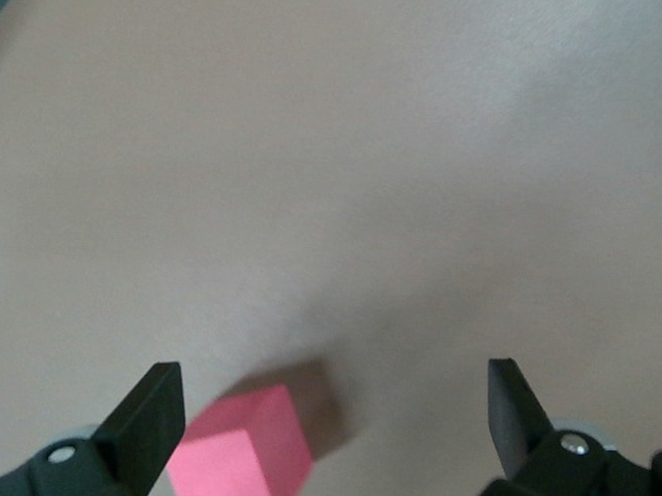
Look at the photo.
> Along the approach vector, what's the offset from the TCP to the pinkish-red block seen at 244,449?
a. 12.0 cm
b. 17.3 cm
a.
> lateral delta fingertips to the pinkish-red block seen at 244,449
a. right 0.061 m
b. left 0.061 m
b.
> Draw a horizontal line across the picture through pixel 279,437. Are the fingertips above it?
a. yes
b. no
a.
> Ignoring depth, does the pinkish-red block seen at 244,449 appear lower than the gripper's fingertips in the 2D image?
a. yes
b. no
a.
